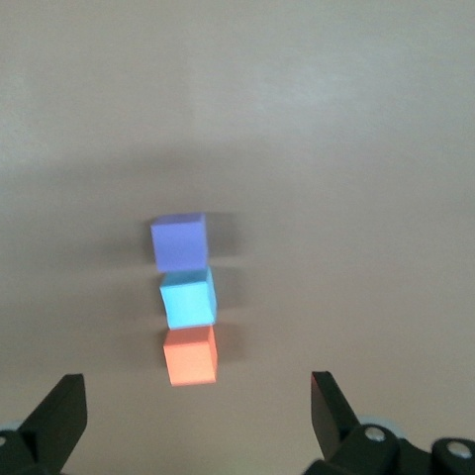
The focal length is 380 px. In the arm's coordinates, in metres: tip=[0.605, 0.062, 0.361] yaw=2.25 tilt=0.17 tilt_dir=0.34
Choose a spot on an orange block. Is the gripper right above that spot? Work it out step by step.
Orange block: pixel (189, 346)
Where the gripper would land: (228, 208)
Gap right in the image: about -0.053 m
Gap up in the image: about -0.178 m
Image right, in the arm's axes = (cos(yaw), sin(yaw)) = (cos(2.25), sin(2.25)) = (-0.628, 0.778)
Image up, in the arm's axes = (-sin(yaw), cos(yaw)) = (-0.778, -0.628)
Move = gap right * image right + gap up * image up = -0.053 * (-0.628, 0.778) + (-0.178) * (-0.778, -0.628) = (0.172, 0.071) m
Target = tip + move = (0.605, 0.062) + (0.172, 0.071) = (0.777, 0.133) m
Length of the move = sqrt(0.172^2 + 0.071^2) = 0.186 m
Lined up (within 0.02 m)? 0.186 >= 0.02, so no
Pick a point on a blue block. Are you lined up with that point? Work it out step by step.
Blue block: pixel (178, 235)
Where the gripper would land: (228, 208)
Gap right in the image: about -0.059 m
Gap up in the image: about -0.021 m
Image right, in the arm's axes = (cos(yaw), sin(yaw)) = (cos(2.25), sin(2.25)) = (-0.628, 0.778)
Image up, in the arm's axes = (-sin(yaw), cos(yaw)) = (-0.778, -0.628)
Move = gap right * image right + gap up * image up = -0.059 * (-0.628, 0.778) + (-0.021) * (-0.778, -0.628) = (0.053, -0.033) m
Target = tip + move = (0.605, 0.062) + (0.053, -0.033) = (0.658, 0.029) m
Length of the move = sqrt(0.053^2 + (-0.033)^2) = 0.062 m
Lined up (within 0.02 m)? 0.062 >= 0.02, so no
